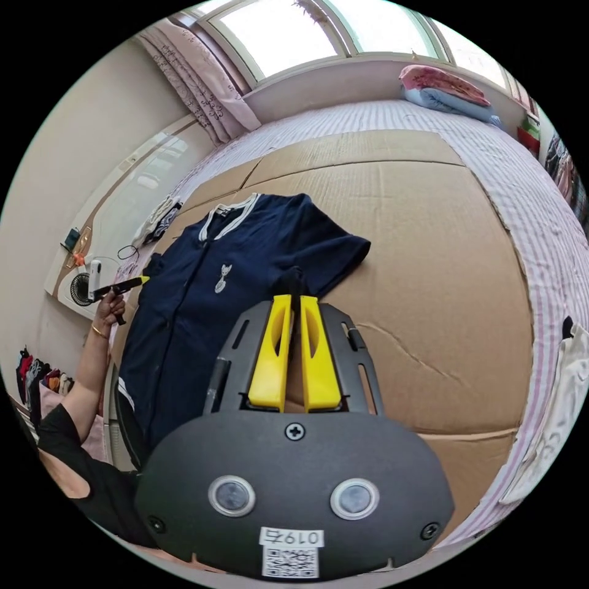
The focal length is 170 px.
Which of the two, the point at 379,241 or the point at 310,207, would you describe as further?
the point at 310,207

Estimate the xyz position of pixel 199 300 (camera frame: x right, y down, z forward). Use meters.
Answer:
(-0.221, 0.000, 0.364)

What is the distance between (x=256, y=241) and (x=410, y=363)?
0.373m

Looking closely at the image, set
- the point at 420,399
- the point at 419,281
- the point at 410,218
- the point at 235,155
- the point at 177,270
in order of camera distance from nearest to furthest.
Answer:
the point at 420,399 → the point at 419,281 → the point at 410,218 → the point at 177,270 → the point at 235,155

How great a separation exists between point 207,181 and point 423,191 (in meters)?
1.185

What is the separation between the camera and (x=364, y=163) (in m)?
0.374

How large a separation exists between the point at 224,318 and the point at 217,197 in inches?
25.45

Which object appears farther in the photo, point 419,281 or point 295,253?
point 295,253

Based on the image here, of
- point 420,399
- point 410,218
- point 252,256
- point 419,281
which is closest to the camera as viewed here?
point 420,399

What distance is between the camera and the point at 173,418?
0.889 ft

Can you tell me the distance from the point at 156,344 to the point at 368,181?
696 mm

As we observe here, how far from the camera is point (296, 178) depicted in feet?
1.513

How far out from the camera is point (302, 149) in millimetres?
551

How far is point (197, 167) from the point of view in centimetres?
135.7

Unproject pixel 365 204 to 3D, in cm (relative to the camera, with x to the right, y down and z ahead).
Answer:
(14.4, -19.7, 31.0)

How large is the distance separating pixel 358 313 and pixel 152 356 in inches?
20.81

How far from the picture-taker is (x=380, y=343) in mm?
204

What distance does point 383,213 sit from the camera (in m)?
0.283

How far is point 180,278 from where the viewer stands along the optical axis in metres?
0.455

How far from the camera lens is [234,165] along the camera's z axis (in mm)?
884

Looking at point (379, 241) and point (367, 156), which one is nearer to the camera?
point (379, 241)

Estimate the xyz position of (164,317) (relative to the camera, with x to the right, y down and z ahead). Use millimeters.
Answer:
(-369, 48, 403)

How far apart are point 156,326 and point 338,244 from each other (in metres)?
0.528
